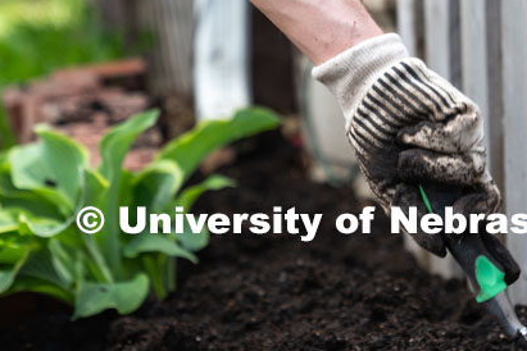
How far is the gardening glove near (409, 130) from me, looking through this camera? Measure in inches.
About 48.2 inches.
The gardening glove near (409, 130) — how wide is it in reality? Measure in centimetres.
It's about 9.1 centimetres across.
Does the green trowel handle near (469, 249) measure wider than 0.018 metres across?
Yes.
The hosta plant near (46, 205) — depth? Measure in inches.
It's about 66.9 inches away.
